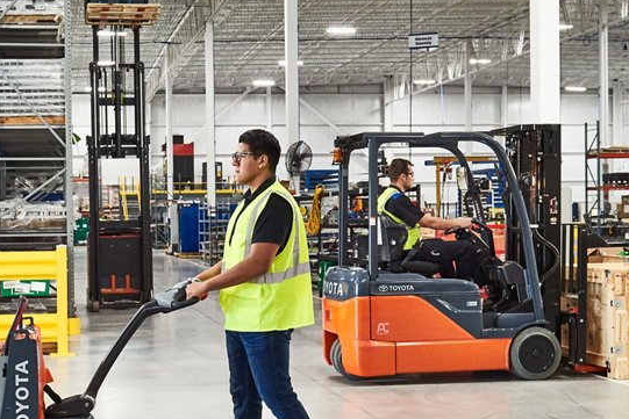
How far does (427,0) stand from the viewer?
32.8 metres

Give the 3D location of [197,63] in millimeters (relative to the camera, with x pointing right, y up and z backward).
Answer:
(-4807, 5957, -42517)

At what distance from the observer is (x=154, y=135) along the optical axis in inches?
1907

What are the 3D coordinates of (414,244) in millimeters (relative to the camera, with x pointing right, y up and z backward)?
(878, -314, -9458)

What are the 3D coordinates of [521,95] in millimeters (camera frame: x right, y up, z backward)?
(9463, 5239, -49742)

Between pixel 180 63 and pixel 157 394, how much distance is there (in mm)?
30090

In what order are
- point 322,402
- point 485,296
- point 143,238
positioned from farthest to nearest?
point 143,238 → point 485,296 → point 322,402

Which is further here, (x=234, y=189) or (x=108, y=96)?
(x=234, y=189)

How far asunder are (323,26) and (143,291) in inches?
867

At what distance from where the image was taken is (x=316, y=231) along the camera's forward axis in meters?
16.1

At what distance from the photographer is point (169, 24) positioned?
36.0 metres

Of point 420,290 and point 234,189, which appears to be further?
point 234,189

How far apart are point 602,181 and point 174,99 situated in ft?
79.5

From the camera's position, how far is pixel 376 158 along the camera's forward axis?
28.2ft

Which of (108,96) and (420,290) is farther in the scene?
(108,96)

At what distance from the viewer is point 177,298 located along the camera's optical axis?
468 centimetres

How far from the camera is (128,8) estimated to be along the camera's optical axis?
13299 mm

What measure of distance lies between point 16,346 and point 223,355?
20.0 ft

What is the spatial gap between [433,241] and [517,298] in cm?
89

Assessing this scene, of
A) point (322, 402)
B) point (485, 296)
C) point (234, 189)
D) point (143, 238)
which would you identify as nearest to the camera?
point (322, 402)

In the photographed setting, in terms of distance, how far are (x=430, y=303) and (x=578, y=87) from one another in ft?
138

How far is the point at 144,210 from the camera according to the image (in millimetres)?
14728

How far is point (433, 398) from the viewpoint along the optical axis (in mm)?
8305
